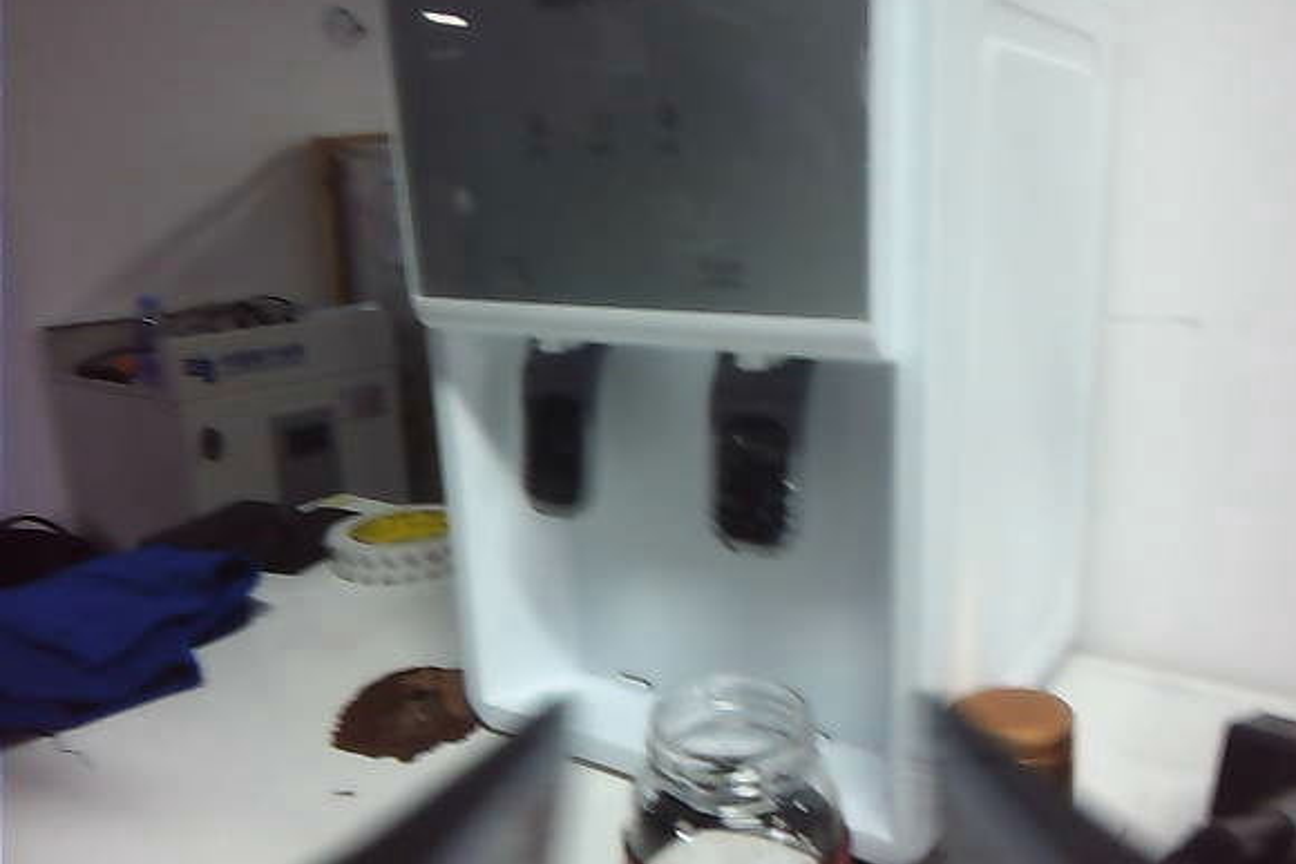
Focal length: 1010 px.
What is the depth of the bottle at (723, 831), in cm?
28.1
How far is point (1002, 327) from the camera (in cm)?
41.5
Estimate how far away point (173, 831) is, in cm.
45.2
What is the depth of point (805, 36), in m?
0.344
